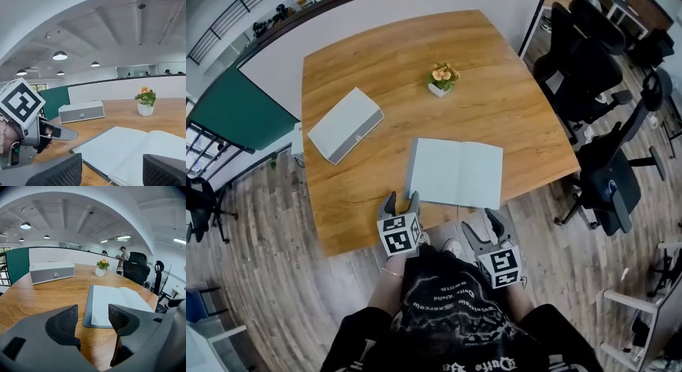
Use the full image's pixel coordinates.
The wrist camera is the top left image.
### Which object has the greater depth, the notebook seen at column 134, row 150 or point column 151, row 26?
Point column 151, row 26

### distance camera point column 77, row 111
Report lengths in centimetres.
54.9 cm

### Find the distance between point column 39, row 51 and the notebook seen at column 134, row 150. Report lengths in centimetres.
592.4 cm

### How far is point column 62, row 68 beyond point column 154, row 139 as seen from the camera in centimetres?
674.4 cm

